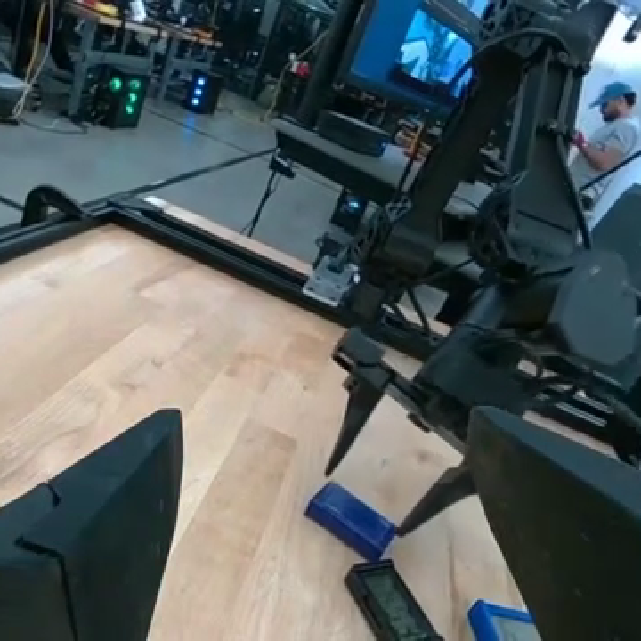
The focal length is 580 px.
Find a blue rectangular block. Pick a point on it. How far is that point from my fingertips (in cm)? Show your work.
Where the fingertips would meet: pixel (323, 427), depth ~ 11.0 cm
Blue rectangular block: pixel (339, 510), depth ~ 41.6 cm
Forward = object depth - fingertip depth = 41.6 - 11.0 = 30.6 cm
Right of the fingertips ~ 4.0 cm
Down from the fingertips ~ 11.3 cm
Total distance = sqrt(forward**2 + right**2 + down**2) = sqrt(30.6**2 + 4.0**2 + 11.3**2) = 32.9 cm
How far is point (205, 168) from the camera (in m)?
4.476
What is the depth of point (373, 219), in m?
0.729
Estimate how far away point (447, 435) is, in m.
0.439
